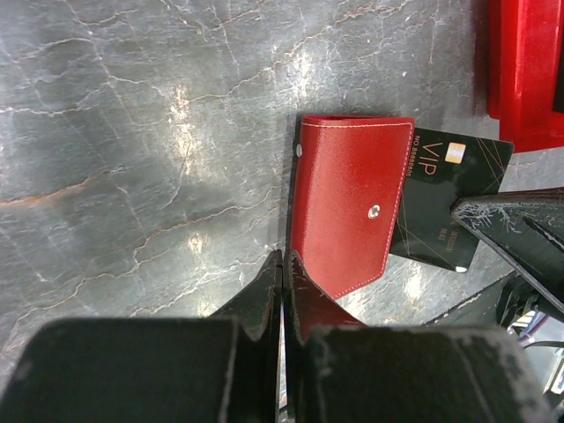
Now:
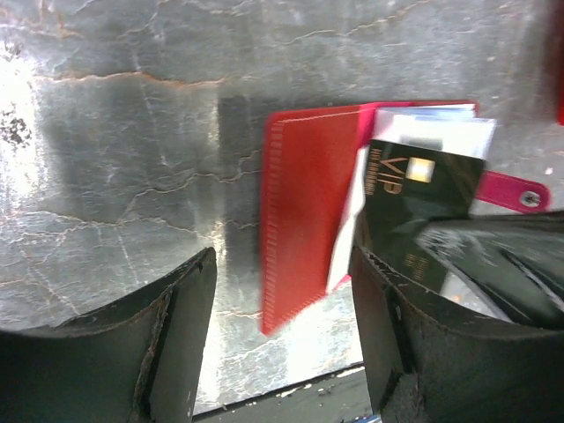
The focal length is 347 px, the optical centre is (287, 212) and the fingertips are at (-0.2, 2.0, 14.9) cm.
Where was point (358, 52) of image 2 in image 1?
[246, 108]
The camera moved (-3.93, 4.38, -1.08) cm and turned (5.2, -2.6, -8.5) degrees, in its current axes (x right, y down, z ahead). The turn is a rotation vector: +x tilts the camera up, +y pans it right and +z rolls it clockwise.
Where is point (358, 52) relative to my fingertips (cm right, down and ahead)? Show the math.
In image 1: (246, 108)
Lens distortion: small
With the camera's turn undone = (246, 108) rotated by (-5.2, 2.6, 8.5) degrees = (276, 138)
Parallax in y = 138 - 52 = 86 px
Pixels from centre = 138 - 212 = -74 px
Depth = (focal length * move down - pixels from centre * move ahead) / parallax = (347 * 4.38 - (-74) * (-1.08)) / 86 = (1519.86 - 79.92) / 86 = 1439.94 / 86 = 16.7 cm
Right of the camera = (x - centre x) * depth / focal length = (358 - 287) * 16.7 / 347 = 3.4 cm
Down from the camera = (y - centre y) * depth / focal length = (52 - 212) * 16.7 / 347 = -7.7 cm
Offset = (right, down, depth) - fingertips = (3.4, -7.7, 16.7) - (-0.2, 2.0, 14.9) = (3.6, -9.7, 1.8) cm
Between the fingers? no
